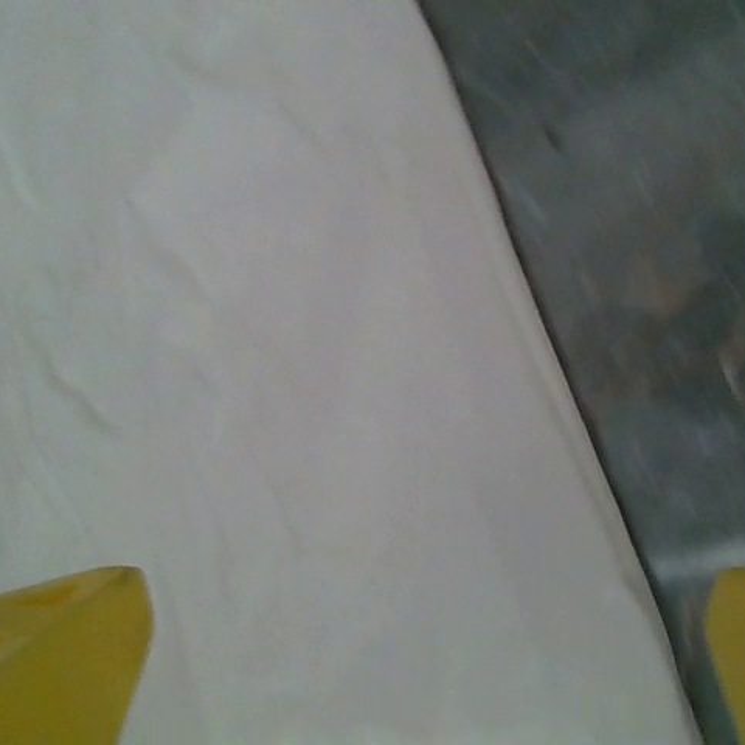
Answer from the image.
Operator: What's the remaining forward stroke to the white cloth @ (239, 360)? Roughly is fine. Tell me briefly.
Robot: 18 cm from the fingertips.
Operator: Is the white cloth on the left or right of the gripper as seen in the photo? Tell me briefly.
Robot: Left, I think.
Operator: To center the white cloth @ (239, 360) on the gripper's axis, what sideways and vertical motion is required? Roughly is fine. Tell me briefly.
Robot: Move 9 cm left and 4 cm down.
